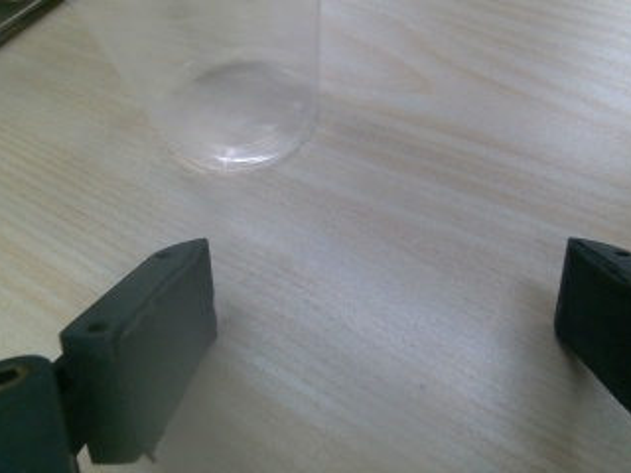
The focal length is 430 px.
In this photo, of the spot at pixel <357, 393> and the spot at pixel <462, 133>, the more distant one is the spot at pixel <462, 133>.
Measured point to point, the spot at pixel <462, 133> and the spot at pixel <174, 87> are 0.083 m apart.
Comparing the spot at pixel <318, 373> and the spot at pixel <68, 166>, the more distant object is the spot at pixel <68, 166>.
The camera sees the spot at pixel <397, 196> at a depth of 0.121 m.
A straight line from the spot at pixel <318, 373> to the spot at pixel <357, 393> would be 0.010 m long.
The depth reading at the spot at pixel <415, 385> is 0.097 m.
